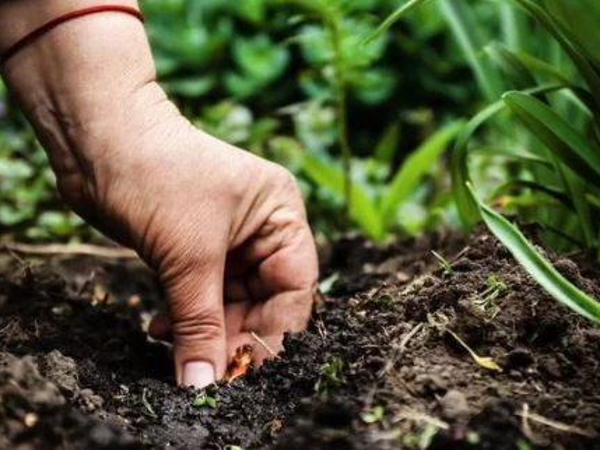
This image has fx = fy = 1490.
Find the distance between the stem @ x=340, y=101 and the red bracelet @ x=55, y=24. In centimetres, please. 29.6 centimetres
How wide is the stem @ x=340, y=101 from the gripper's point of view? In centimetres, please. 0.5 centimetres
